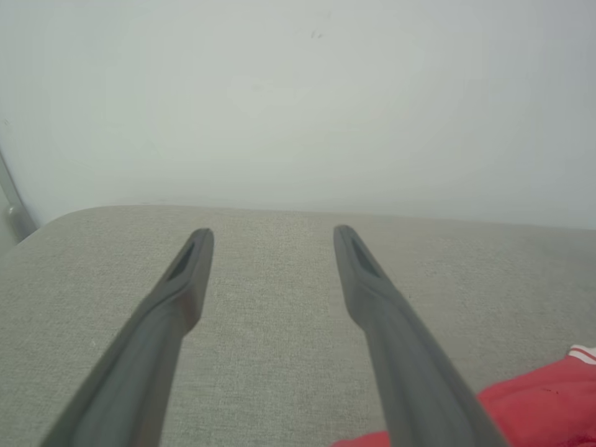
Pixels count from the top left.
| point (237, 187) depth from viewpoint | 65 cm |
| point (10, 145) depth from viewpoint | 61 cm |
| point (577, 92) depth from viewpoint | 54 cm |
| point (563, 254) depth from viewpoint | 41 cm |
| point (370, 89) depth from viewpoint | 54 cm |
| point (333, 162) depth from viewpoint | 62 cm |
